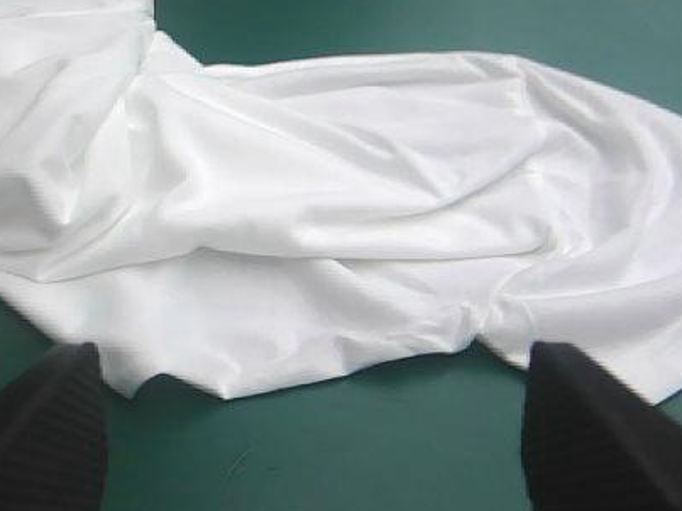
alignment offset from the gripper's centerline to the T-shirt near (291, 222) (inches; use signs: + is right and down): -0.2, 3.0
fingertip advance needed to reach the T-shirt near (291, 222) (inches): 9.6
